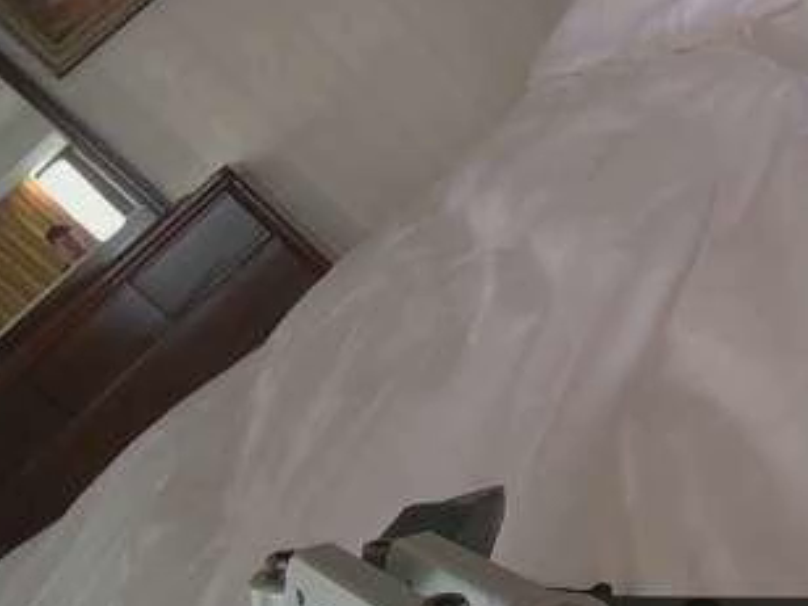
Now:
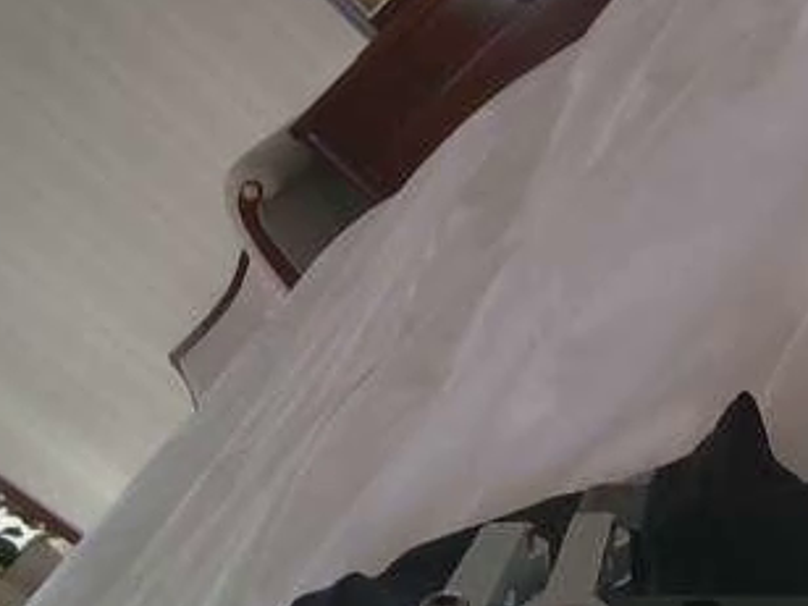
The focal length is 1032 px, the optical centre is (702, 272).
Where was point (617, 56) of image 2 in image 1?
[302, 370]
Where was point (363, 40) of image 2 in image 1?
out of view
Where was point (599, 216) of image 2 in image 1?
[317, 505]
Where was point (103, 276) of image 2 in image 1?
out of view
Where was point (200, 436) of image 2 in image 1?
out of view
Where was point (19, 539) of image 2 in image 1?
out of view
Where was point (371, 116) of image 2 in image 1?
out of view
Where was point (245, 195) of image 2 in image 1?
out of view
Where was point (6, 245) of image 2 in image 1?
out of view
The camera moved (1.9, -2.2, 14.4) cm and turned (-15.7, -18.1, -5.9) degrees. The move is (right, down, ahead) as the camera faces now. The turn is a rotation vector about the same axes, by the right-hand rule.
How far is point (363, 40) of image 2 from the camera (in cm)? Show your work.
In image 1: out of view, so can't triangulate
Depth by eye ≈ 331.8 cm
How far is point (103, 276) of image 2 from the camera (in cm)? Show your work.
In image 1: out of view, so can't triangulate
Depth by eye ≈ 361.3 cm
